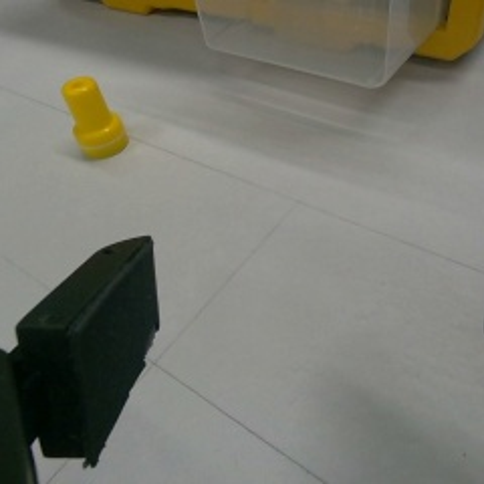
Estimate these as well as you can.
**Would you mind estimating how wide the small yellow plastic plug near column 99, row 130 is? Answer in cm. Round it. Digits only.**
2

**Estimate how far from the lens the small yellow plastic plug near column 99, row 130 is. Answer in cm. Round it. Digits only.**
23

